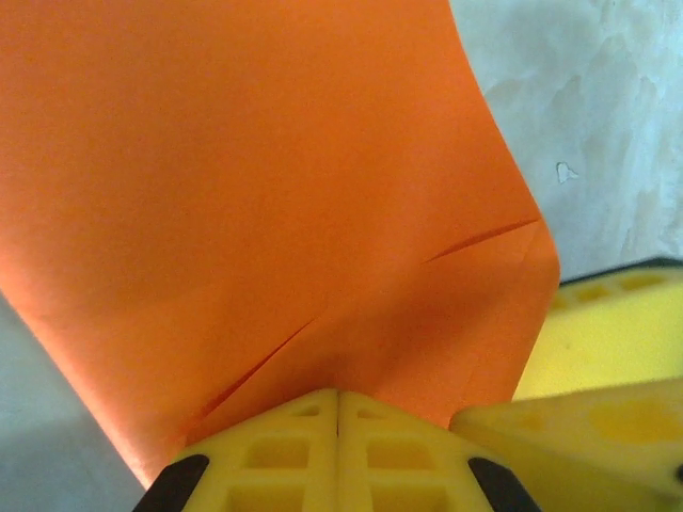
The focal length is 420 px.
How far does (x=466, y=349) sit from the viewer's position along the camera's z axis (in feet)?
0.365

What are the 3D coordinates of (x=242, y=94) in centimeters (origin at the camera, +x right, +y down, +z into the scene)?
(-1.5, -2.6, 6.7)

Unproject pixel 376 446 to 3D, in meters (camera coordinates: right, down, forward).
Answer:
(0.007, 0.032, 0.072)

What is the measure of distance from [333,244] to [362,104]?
0.028m

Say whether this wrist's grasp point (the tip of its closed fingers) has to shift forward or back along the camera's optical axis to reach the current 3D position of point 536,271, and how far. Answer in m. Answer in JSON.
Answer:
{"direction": "forward", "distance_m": 0.035}

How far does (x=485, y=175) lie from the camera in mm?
111

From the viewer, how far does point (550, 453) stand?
0.061 metres

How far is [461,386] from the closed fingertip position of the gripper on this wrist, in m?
0.038

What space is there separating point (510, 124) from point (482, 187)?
0.022 meters

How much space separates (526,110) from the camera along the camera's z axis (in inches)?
4.75

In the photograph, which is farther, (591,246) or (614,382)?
(591,246)

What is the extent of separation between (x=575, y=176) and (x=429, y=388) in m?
0.096

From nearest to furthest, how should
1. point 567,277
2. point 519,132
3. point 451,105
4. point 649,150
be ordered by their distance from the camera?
point 451,105 < point 519,132 < point 567,277 < point 649,150

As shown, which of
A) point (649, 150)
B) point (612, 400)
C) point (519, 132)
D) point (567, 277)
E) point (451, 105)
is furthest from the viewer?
point (649, 150)

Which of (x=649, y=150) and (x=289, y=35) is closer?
(x=289, y=35)

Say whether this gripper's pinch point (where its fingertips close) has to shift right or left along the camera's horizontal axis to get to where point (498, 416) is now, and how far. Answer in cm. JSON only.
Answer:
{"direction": "right", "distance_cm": 2.8}

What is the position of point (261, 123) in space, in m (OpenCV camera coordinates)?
(-0.012, -0.023, 0.070)

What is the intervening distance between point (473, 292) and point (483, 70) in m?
0.057

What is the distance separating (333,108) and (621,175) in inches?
5.98

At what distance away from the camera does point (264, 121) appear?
0.070 meters

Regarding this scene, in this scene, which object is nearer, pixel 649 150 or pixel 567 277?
pixel 567 277

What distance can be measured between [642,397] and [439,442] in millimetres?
33

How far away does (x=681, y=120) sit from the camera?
0.204 metres

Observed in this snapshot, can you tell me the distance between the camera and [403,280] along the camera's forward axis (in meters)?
0.097

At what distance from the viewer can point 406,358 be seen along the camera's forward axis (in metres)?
0.101

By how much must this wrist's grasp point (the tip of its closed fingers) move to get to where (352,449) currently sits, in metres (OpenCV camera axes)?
(0.002, -0.004, -0.027)

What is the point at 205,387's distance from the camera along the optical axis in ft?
0.236
